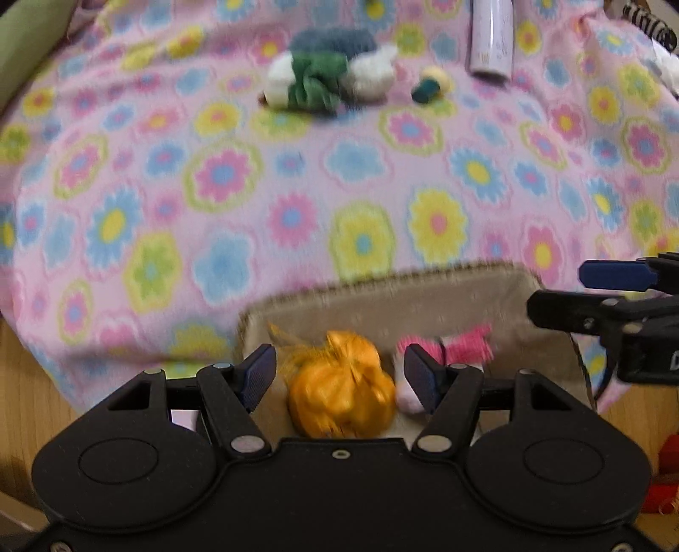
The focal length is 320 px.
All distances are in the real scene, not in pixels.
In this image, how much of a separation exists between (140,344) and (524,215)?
34.3 cm

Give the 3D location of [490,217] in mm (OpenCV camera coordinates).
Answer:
(127, -51, 248)

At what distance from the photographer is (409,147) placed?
0.276 metres

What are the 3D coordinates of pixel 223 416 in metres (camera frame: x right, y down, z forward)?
(-0.030, 0.035, 0.069)

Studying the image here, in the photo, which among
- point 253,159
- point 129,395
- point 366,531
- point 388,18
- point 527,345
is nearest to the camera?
point 366,531

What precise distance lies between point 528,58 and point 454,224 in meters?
0.364

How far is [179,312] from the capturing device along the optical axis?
0.660 feet

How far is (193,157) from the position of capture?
0.244m

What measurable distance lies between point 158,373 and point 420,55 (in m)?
0.470

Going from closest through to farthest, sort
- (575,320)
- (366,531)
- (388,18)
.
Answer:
(366,531)
(575,320)
(388,18)

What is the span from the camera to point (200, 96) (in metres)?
0.286

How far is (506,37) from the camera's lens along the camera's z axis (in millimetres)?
308

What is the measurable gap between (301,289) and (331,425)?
97 mm

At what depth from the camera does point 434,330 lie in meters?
0.253

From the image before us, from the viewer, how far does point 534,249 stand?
247mm

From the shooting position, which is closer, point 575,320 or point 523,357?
point 575,320

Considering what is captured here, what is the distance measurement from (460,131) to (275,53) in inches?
10.00

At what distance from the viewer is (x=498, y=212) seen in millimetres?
252

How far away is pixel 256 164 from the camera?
248 mm

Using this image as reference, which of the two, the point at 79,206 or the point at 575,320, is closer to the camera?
the point at 575,320

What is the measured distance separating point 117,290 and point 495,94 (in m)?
0.489

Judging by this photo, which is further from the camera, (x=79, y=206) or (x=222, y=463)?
(x=79, y=206)

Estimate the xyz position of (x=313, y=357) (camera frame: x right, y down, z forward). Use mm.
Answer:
(-21, 57, 221)
